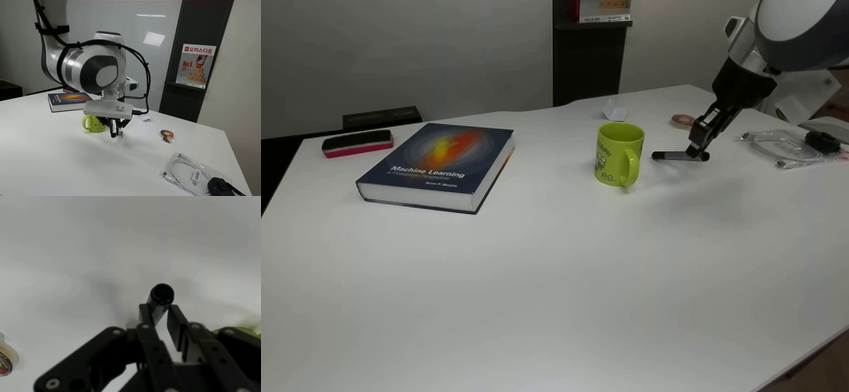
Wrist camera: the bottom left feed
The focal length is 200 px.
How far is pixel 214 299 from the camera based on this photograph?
0.762 feet

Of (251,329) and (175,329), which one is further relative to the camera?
(251,329)

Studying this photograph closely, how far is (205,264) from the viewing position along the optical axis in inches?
8.20

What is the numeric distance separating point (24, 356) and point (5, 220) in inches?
8.55

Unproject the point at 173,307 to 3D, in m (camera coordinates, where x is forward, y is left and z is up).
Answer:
(0.160, -0.034, -0.011)

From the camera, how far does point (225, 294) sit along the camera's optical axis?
0.227m

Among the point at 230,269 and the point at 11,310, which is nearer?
the point at 230,269

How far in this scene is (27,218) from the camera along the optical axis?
191 mm

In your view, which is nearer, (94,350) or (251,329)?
(94,350)

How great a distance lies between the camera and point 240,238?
0.628 ft

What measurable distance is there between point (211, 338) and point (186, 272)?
0.360ft

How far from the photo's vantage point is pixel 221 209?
17.9 cm

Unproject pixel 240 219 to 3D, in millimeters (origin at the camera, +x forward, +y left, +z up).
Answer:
(183, -97, 65)

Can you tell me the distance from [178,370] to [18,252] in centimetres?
20.0

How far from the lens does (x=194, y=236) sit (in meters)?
0.192

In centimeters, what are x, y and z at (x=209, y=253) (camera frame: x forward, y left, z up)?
(20.2, -7.7, 3.9)

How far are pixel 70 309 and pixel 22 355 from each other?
5.37 inches

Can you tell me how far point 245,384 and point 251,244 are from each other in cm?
16.1

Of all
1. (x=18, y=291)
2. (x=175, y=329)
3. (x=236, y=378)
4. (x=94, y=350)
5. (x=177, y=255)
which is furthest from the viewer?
(x=18, y=291)

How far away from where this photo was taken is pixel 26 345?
0.301m

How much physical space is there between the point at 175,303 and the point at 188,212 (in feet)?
0.329

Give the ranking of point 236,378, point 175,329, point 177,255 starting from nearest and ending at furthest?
point 236,378 → point 175,329 → point 177,255

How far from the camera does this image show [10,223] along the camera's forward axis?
19.4 cm
